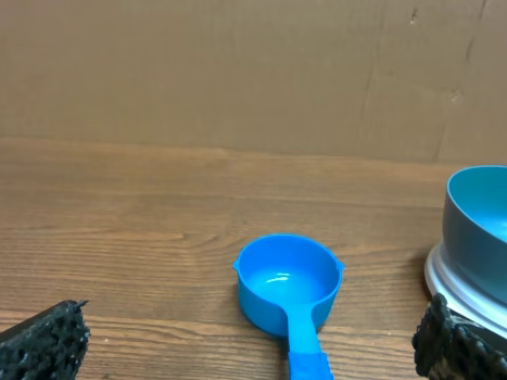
Query: left or right for the small bright blue scoop @ (289, 288)
Result: right
Query: How far does the arm still need to advance before the fingertips are even with the small bright blue scoop @ (289, 288)? No need to be exact.
Result: 19 cm
